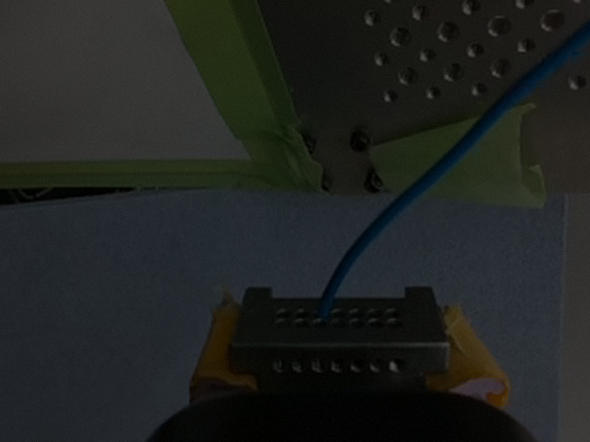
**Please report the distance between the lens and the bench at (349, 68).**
11.0 inches

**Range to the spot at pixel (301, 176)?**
13.6 inches

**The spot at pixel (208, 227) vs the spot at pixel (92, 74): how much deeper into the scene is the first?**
3.0 inches

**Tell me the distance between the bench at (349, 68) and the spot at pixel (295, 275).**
7.2 inches

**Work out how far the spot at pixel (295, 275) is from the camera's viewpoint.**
16.7 inches

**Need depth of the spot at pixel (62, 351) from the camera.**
20.5 inches

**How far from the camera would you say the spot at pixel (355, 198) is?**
14.4 inches

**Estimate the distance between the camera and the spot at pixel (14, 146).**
16.2 inches

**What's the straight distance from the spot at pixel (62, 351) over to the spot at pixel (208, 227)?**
8.1 inches

